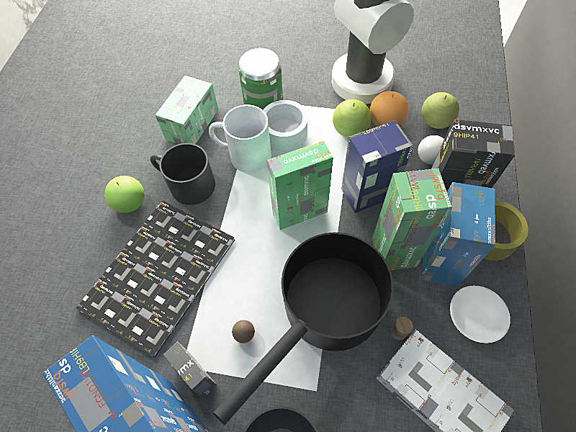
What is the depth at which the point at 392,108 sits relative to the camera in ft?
2.853

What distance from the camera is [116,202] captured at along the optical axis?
2.620 ft

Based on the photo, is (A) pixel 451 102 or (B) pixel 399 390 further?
(A) pixel 451 102

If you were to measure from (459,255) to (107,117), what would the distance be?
774 millimetres

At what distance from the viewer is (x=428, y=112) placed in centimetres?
88.8

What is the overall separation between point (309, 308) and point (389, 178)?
264 mm

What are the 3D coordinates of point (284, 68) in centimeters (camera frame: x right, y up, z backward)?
(-0.8, 34.6, -102.6)

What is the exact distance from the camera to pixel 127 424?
38.2 cm

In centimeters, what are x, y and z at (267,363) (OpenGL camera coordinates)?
(-2.8, -20.2, -59.9)

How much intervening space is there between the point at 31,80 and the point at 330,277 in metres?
0.841

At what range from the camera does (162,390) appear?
0.551m

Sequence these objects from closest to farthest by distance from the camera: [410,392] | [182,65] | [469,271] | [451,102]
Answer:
1. [410,392]
2. [469,271]
3. [451,102]
4. [182,65]

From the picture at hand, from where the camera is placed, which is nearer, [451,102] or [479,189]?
[479,189]

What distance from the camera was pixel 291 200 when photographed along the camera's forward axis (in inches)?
29.27

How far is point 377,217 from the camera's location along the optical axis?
827 mm

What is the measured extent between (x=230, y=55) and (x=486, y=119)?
601mm

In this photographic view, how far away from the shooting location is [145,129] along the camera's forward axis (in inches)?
37.24

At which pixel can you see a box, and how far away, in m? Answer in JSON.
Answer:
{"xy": [474, 153], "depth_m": 0.699}
